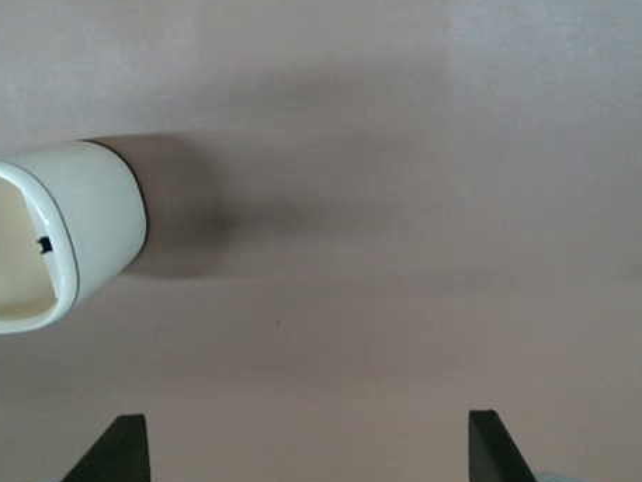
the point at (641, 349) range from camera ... 46.6 cm
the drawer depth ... not found
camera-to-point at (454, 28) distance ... 41.0 cm
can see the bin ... YES
